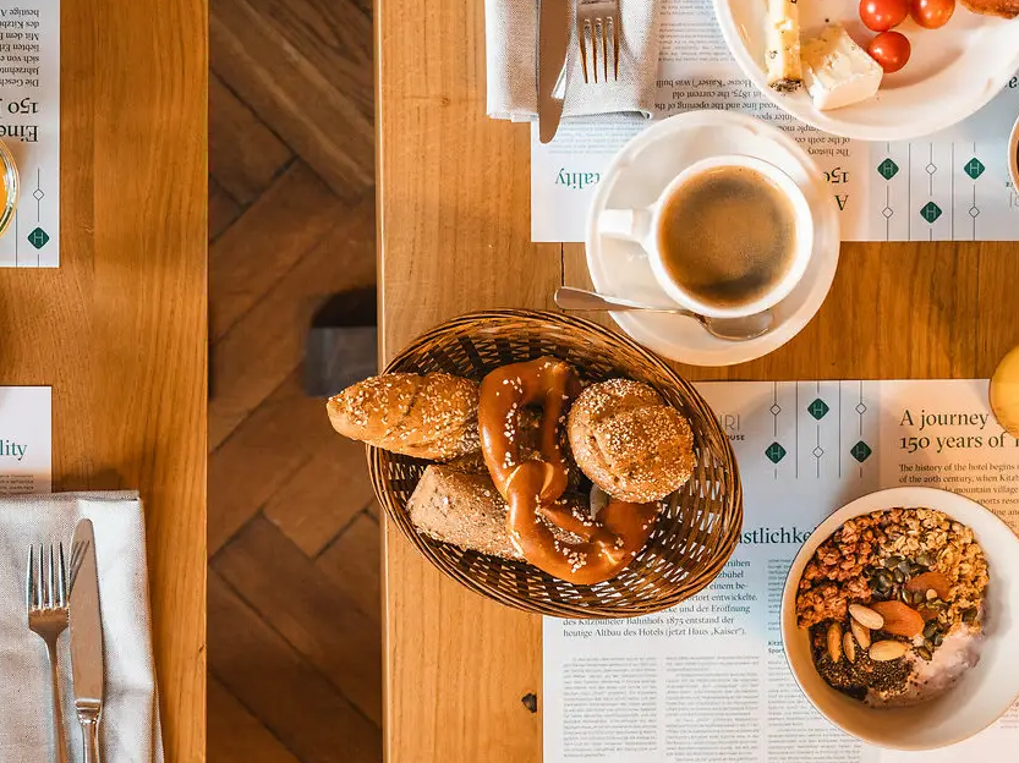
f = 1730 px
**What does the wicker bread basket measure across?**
~21.5 cm

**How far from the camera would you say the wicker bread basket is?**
~99.0 cm

